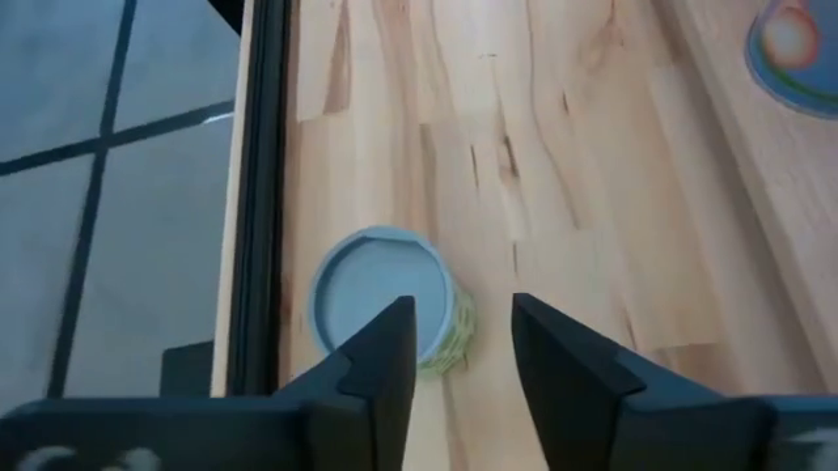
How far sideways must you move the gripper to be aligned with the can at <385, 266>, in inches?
My estimate is 1.0 in left.
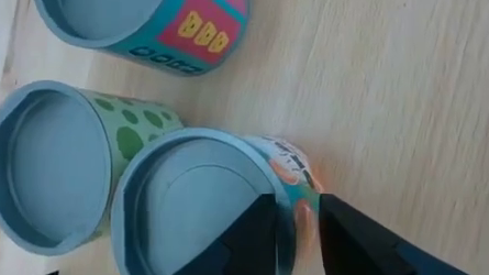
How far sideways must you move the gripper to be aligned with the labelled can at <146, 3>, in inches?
My estimate is 2.0 in left.
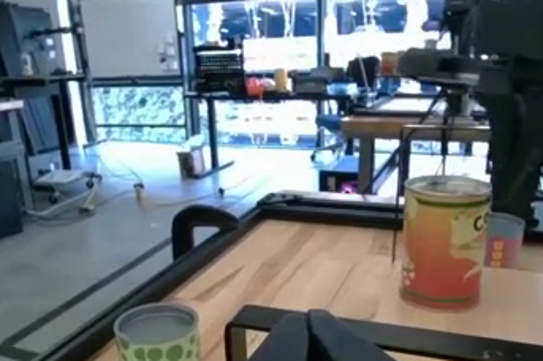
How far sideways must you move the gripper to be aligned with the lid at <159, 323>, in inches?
My estimate is 3.4 in left.
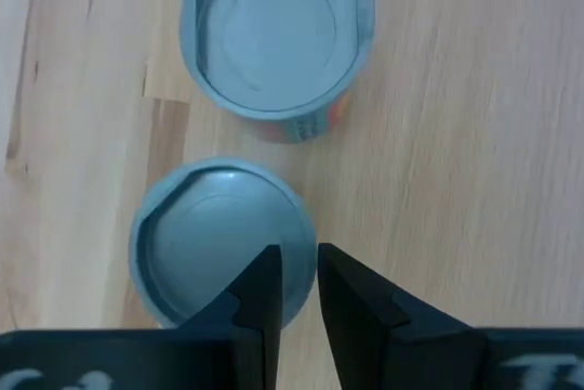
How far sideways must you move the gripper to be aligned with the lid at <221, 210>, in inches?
My estimate is 1.0 in left.
